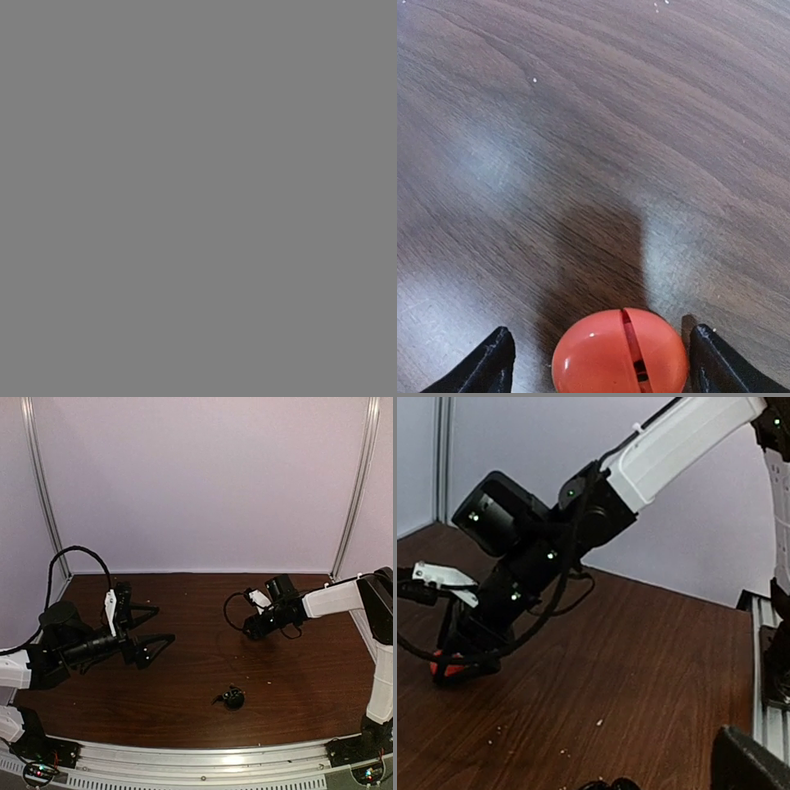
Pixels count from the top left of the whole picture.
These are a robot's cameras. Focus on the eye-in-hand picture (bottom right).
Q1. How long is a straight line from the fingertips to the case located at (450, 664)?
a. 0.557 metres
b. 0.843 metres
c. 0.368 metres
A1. c

